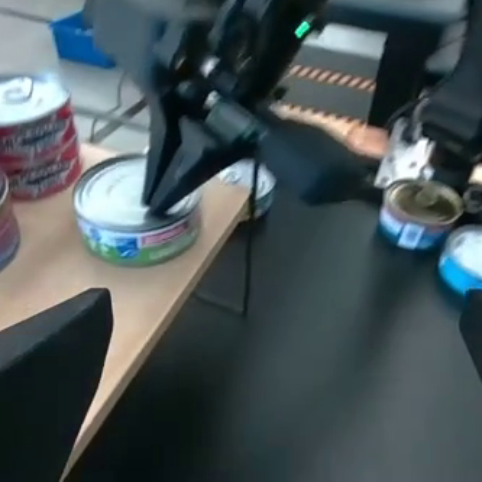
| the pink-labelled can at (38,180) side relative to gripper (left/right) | Left |
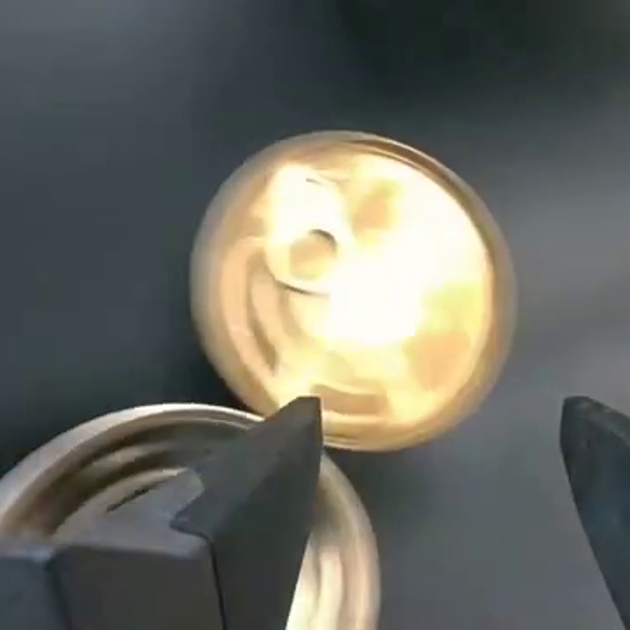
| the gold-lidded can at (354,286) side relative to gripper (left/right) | Left |
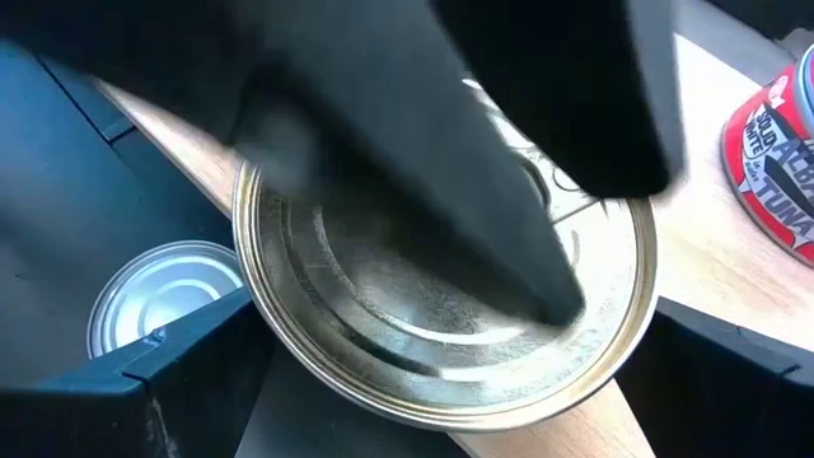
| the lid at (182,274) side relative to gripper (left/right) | Left |
